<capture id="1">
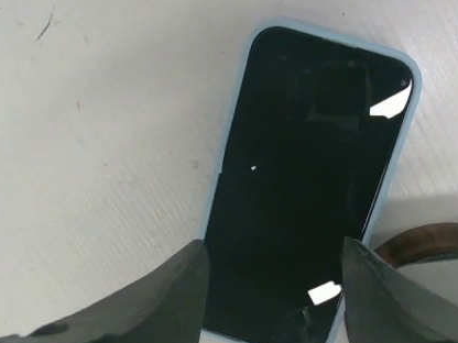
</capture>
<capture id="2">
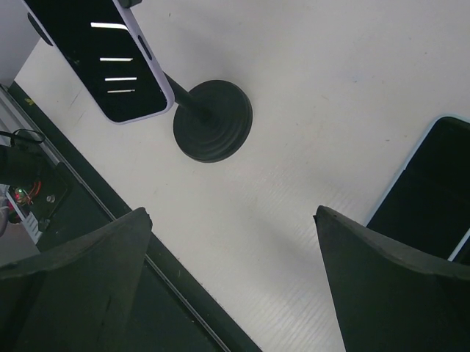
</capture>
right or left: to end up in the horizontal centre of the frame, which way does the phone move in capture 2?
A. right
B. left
A. right
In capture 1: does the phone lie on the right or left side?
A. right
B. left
A. right
